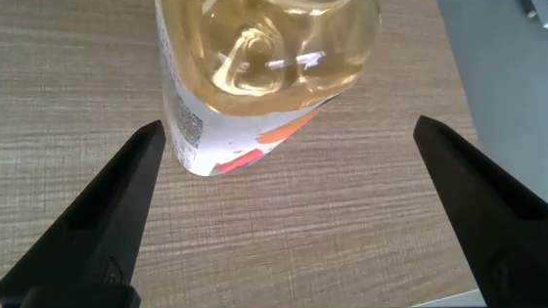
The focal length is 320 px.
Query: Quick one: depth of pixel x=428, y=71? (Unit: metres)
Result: Pixel x=428, y=71 sits about 0.307 m away.
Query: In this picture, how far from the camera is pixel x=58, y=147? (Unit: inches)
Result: 7.5 in from the camera.
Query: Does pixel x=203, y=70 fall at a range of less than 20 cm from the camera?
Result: Yes.
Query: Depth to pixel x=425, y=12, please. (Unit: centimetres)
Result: 32.7 cm from the camera.
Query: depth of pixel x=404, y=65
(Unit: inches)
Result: Pixel x=404, y=65 sits about 11.8 in away.
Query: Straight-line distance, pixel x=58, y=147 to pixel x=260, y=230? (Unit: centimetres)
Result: 13.9 cm
